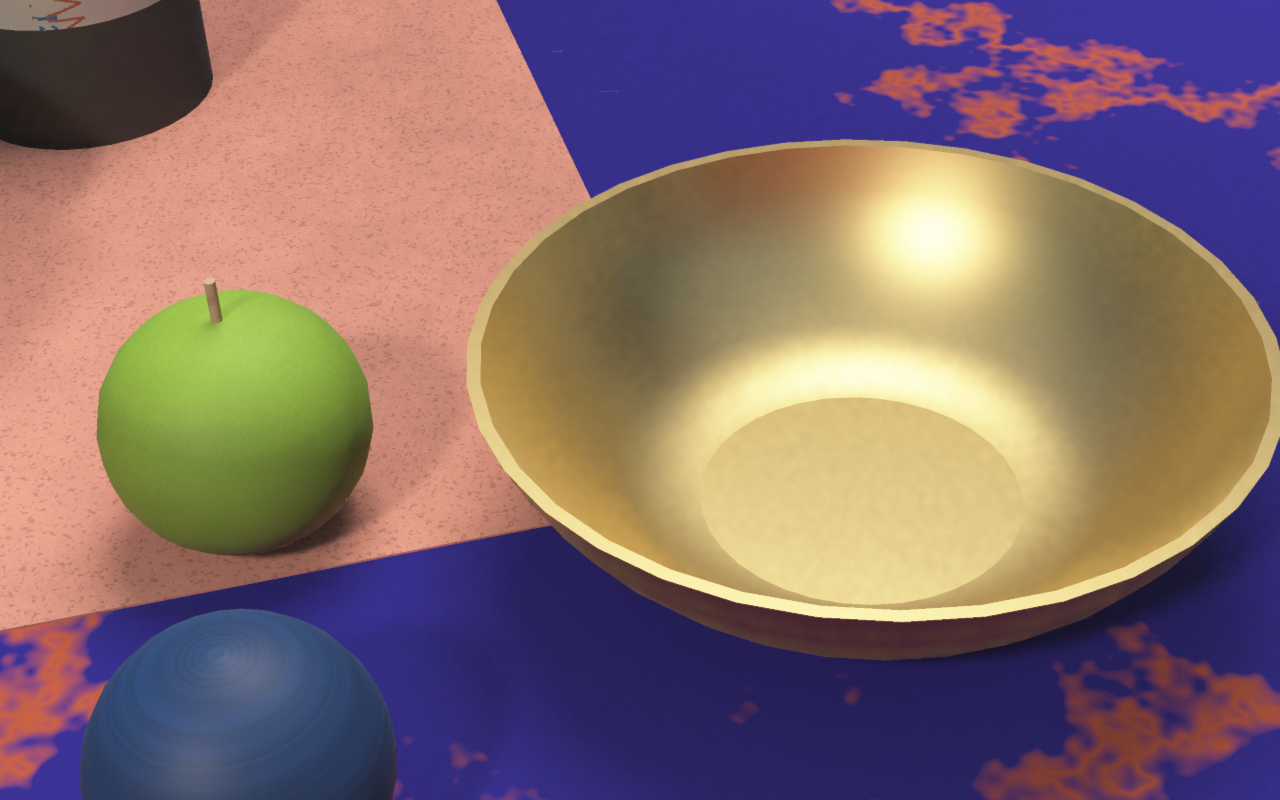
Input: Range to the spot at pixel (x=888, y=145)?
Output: 49.0 cm
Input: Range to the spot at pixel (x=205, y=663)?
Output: 33.8 cm
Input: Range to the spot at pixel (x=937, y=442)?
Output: 46.4 cm
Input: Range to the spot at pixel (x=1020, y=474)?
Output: 45.4 cm
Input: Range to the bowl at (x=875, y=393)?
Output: 48.0 cm
